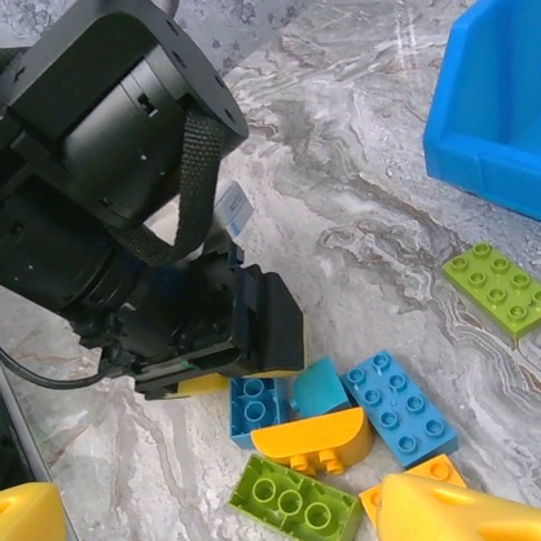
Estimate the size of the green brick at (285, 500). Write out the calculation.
Real size ≈ 6.5 cm
Edges: (241, 479), (355, 534)
Apparent size = √((355 − 241)² + (534 − 479)²) = 127 px
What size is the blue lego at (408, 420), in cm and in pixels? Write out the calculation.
Real size ≈ 6.3 cm
Edges: (366, 362), (433, 455)
Apparent size = √((433 − 366)² + (455 − 362)²) = 115 px
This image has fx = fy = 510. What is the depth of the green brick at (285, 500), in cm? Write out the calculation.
Depth = focal length × real size / apparent size = 510 × 6.5 / 127 = 26.1 cm
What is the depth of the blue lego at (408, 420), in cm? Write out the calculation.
Depth = focal length × real size / apparent size = 510 × 6.3 / 115 = 27.9 cm
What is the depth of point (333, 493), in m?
0.259
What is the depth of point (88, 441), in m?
0.370
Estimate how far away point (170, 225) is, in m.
0.360
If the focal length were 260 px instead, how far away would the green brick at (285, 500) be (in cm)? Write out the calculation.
Depth = focal length × real size / apparent size = 260 × 6.5 / 127 = 13.3 cm
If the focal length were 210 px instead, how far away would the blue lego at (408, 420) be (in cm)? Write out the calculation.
Depth = focal length × real size / apparent size = 210 × 6.3 / 115 = 11.5 cm
